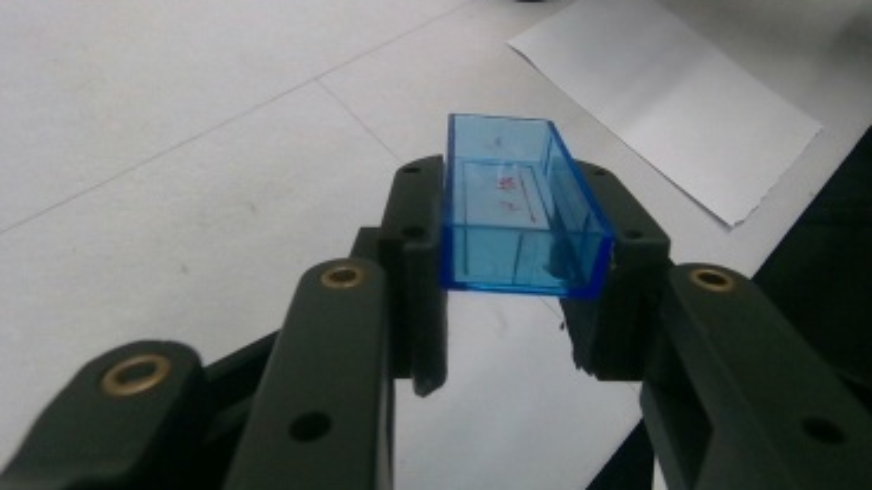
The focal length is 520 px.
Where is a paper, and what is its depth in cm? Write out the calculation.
Location: (688, 110)
Edges: (566, 9), (779, 179)
Span in the image = sqrt((779 - 566)^2 + (179 - 9)^2) = 273 px
Physical span ≈ 14.6 cm
Depth = focal length * physical span / span in the image = 520 * 14.6 / 273 = 27.8 cm
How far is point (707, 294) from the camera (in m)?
0.077
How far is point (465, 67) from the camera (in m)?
0.256
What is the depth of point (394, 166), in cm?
22.0
